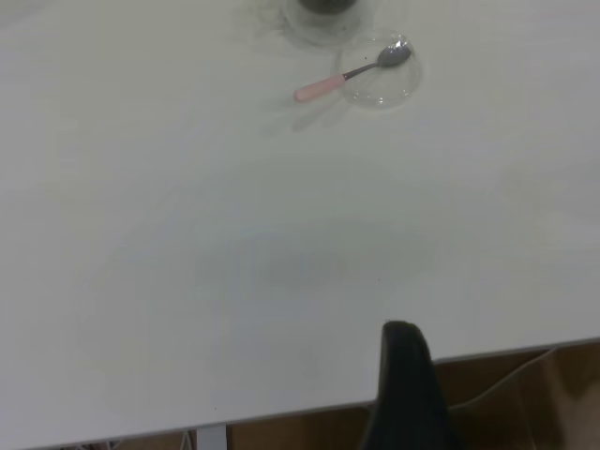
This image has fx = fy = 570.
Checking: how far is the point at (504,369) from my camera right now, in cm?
138.4

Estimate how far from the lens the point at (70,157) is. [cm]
55.8

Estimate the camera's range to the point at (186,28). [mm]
622

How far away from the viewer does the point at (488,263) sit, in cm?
50.0

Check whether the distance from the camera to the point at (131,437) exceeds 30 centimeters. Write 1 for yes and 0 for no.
1

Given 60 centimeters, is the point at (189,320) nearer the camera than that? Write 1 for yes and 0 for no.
1

